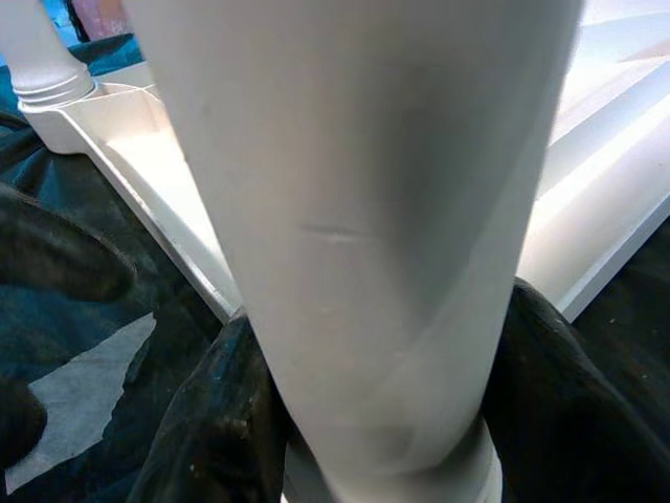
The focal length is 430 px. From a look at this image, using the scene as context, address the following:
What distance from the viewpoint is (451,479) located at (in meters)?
0.070

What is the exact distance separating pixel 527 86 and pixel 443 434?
4.7 cm

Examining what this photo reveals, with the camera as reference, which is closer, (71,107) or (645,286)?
(645,286)

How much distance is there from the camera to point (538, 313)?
67 mm

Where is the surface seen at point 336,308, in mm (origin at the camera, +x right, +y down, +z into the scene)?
(0, 7, 50)

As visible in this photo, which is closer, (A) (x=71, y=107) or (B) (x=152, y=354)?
(B) (x=152, y=354)

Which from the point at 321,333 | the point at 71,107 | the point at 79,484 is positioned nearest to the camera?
the point at 321,333

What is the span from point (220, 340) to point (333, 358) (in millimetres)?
25

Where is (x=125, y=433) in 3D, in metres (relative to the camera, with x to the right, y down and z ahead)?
(-0.065, 0.058, 0.130)

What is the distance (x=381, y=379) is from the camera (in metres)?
0.054

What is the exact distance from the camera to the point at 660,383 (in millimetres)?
123

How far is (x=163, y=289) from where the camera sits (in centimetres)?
17.5

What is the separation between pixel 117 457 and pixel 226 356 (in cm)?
8.9

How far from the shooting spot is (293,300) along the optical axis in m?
0.051

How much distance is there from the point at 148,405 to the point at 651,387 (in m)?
0.154

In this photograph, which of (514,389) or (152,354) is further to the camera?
(152,354)

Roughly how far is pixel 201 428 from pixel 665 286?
0.527 ft

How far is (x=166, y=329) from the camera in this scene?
16.0 centimetres

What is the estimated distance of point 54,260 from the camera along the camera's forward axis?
97 millimetres

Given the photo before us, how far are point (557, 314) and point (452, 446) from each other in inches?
1.07

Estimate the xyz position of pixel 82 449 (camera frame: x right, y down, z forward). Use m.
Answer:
(-0.077, 0.061, 0.127)

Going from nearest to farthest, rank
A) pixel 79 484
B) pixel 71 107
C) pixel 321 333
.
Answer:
1. pixel 321 333
2. pixel 79 484
3. pixel 71 107

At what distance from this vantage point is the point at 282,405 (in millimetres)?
65
